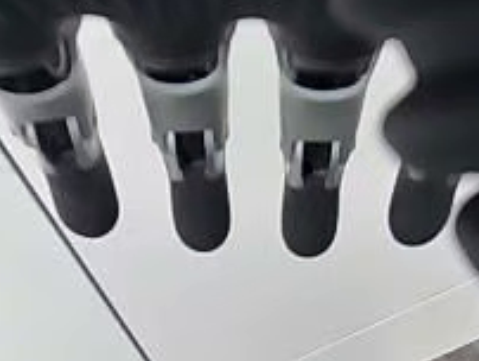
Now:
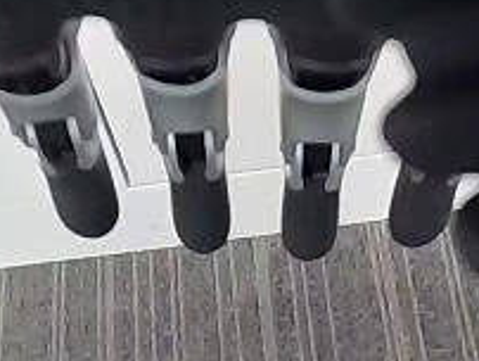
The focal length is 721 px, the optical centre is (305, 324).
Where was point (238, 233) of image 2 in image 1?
out of view
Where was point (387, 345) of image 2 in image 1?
out of view
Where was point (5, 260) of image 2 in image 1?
out of view
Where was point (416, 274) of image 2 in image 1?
out of view
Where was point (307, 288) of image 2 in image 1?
out of view
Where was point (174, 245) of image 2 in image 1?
out of view
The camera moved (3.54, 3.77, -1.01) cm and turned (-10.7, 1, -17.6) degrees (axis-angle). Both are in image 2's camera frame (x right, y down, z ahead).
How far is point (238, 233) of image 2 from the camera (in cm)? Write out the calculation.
Same point in image 1: out of view, so can't triangulate
Depth by eye ≈ 69.0 cm
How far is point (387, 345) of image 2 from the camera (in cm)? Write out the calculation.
Same point in image 1: out of view, so can't triangulate
Depth by eye ≈ 63.4 cm
